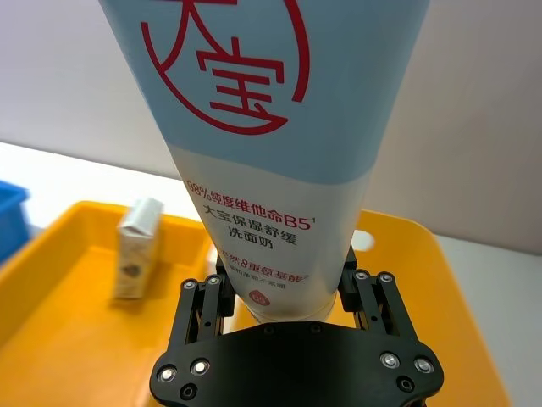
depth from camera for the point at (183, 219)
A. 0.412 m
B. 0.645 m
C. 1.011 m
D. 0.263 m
A.

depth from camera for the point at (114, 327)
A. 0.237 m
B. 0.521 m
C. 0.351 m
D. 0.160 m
C.

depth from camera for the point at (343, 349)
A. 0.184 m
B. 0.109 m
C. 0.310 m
B.

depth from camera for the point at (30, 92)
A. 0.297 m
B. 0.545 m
B.

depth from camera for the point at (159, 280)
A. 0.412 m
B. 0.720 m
A.

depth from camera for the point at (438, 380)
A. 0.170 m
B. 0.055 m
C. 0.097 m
C.

